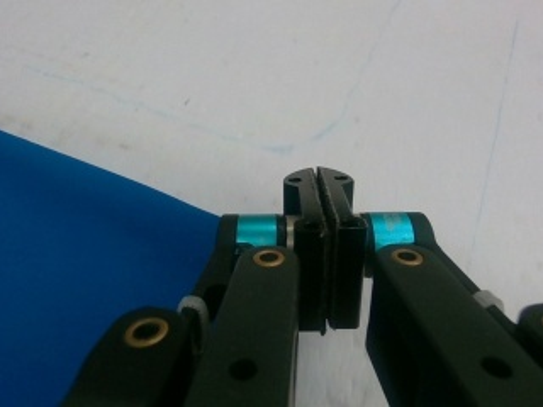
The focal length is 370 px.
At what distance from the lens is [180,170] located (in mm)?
168

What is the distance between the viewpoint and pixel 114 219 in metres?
0.150

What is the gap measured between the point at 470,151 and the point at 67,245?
17.7 cm

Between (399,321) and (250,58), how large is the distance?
0.179m

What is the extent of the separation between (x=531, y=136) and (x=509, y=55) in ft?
0.201

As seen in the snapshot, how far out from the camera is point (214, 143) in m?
0.175

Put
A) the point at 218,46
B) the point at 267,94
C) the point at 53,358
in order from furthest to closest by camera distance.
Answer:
the point at 218,46 > the point at 267,94 > the point at 53,358

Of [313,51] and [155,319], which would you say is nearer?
[155,319]

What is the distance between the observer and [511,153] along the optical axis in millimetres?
167

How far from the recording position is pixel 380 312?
73 millimetres

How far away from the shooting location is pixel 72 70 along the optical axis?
8.16 inches

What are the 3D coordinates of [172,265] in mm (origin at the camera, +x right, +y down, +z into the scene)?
(-37, 23, 138)

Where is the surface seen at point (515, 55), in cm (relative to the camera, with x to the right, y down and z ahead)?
(13.7, -8.3, 20.3)

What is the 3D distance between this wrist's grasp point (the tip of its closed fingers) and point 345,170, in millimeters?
61

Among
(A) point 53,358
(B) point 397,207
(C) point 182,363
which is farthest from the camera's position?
(B) point 397,207

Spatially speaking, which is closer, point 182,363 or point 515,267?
point 182,363

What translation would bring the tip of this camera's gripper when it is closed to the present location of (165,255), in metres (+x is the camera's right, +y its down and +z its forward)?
(-0.051, 0.013, 0.029)

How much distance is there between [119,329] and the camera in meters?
0.059

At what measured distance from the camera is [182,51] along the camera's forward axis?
0.213 meters

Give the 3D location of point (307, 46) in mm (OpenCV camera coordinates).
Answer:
(21, -91, 212)

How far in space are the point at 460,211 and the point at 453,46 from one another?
0.112 m

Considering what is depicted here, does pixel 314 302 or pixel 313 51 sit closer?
pixel 314 302

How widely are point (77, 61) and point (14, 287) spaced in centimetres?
13.6

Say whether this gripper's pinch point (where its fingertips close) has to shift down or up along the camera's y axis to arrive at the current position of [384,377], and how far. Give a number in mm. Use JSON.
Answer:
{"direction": "down", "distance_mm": 29}

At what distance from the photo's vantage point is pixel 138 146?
0.176 m

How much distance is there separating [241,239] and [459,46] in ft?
0.631

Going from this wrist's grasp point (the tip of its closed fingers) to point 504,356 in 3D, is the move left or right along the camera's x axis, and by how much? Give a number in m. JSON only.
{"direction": "right", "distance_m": 0.022}
